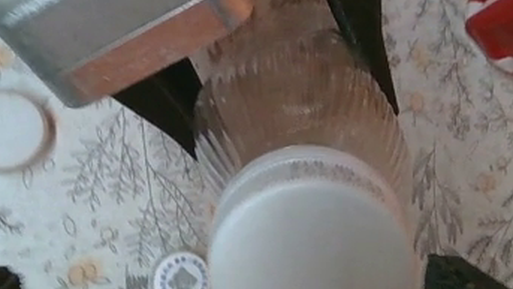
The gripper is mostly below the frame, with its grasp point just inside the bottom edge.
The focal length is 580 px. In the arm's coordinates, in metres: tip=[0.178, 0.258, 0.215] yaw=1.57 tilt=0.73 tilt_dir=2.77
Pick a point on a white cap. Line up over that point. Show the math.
White cap: pixel (308, 267)
Where the gripper would land: (207, 281)
Error right in the image ≈ 0.017 m
Error up in the image ≈ 0.002 m
Image right, in the arm's axes = (cos(yaw), sin(yaw)) = (cos(1.57), sin(1.57)) = (0.001, 1.000)
Image up, in the arm's axes = (-sin(yaw), cos(yaw)) = (-1.000, 0.001)
Move = error right × image right + error up × image up = 0.017 × (0.001, 1.000) + 0.002 × (-1.000, 0.001) = (-0.002, 0.017) m
New position = tip + move = (0.178, 0.258) + (-0.002, 0.017) = (0.176, 0.275) m
Length of the move = √((-0.002)² + 0.017²) = 0.017 m
Lined up to begin with (within 0.02 m)? 0.017 < 0.02, so yes
